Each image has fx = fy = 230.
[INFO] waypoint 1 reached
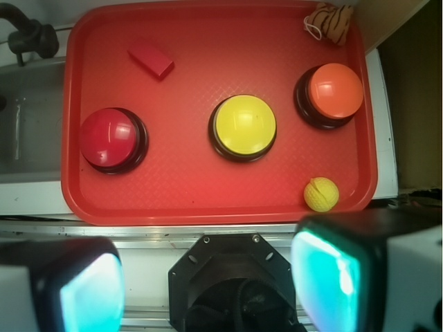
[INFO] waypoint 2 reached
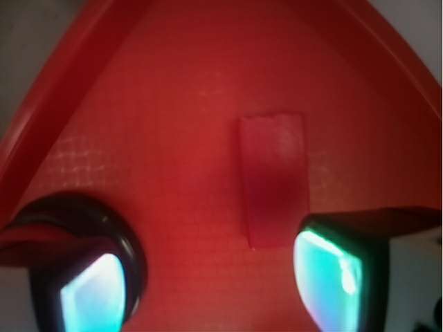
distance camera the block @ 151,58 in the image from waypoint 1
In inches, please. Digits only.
11.6
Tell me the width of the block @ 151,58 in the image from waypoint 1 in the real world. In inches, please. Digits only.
1.3
